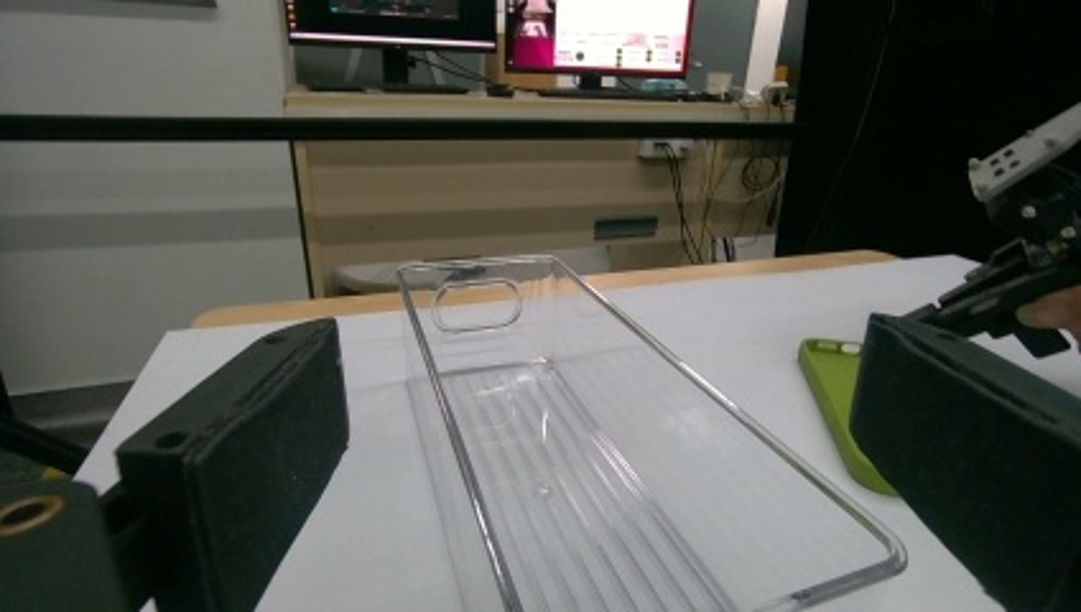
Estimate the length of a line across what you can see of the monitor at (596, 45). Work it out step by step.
Real span ≈ 59.9 cm
Opposite edges: (506, 45), (689, 45)
Span in the image = 689 - 506 = 183 px
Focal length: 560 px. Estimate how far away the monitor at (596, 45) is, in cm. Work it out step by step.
Depth = focal length · real span / span in the image = 560 · 59.9 / 183 = 183.3 cm
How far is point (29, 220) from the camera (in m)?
1.171
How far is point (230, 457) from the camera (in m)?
0.062
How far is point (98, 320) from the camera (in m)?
1.279
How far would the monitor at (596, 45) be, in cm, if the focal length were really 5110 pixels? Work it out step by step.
Depth = focal length · real span / span in the image = 5110 · 59.9 / 183 = 1672.6 cm
